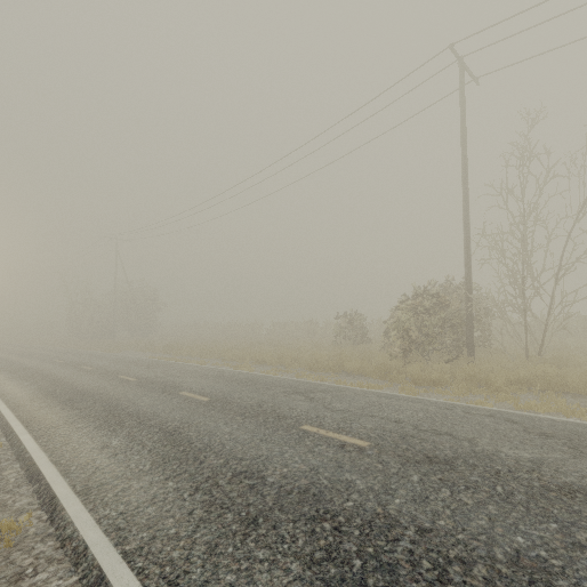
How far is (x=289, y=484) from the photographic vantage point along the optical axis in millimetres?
4541

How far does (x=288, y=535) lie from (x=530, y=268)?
41.1 ft

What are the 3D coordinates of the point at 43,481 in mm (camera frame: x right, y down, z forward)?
(-3671, 2797, 5410)

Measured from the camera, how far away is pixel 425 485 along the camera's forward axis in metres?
4.25

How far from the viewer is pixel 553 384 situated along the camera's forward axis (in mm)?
9233

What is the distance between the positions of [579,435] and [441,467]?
282 centimetres

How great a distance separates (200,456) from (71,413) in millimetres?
5111

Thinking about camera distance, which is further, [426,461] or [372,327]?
[372,327]

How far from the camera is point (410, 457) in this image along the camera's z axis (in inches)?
199

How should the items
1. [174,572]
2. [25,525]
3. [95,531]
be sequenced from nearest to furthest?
[174,572] → [95,531] → [25,525]

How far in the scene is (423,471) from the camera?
4625 millimetres

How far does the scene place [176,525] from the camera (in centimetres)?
390

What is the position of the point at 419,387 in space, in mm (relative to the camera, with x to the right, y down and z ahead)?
(3754, 2838, 10607)

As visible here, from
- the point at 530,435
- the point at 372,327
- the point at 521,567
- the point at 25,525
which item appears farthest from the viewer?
the point at 372,327

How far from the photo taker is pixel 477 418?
6794 mm

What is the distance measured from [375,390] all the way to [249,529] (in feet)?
24.2

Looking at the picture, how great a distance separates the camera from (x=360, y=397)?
29.2ft

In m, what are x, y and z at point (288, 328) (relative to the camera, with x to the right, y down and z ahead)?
(-0.39, 3.16, 31.57)

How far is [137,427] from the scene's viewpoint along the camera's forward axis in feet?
24.3

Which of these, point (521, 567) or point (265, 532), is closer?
point (521, 567)

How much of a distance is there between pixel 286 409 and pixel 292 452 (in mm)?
2484

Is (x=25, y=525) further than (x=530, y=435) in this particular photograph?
No
